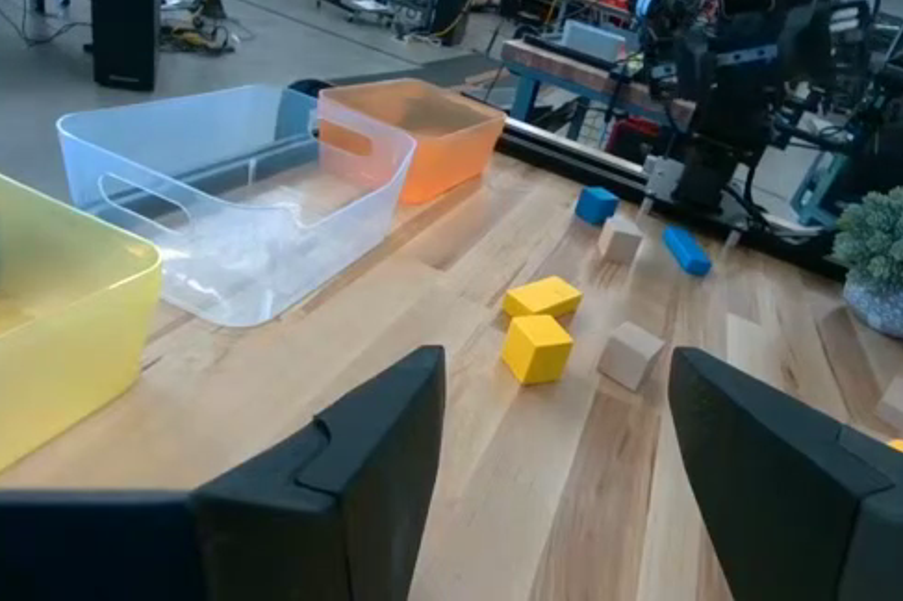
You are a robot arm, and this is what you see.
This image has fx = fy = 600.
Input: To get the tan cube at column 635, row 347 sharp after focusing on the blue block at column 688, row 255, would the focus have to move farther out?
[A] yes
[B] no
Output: [B] no
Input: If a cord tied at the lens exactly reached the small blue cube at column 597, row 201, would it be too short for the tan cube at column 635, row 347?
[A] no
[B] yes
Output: [A] no
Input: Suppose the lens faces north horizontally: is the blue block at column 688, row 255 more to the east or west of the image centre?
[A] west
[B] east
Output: [B] east
